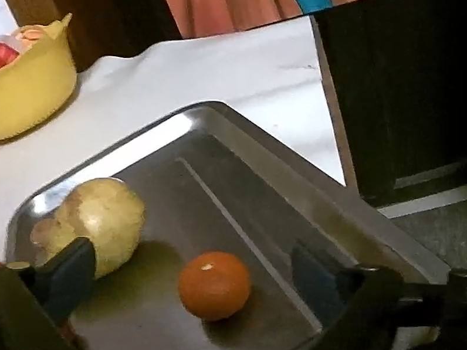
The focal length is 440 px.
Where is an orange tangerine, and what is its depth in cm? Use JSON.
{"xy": [215, 285], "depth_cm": 18.5}
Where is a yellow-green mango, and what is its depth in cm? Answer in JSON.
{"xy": [110, 221], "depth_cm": 23.6}
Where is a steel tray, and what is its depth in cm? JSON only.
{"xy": [312, 174], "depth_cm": 23.2}
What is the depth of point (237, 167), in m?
0.293
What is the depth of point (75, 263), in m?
0.118
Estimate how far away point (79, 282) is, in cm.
12.0
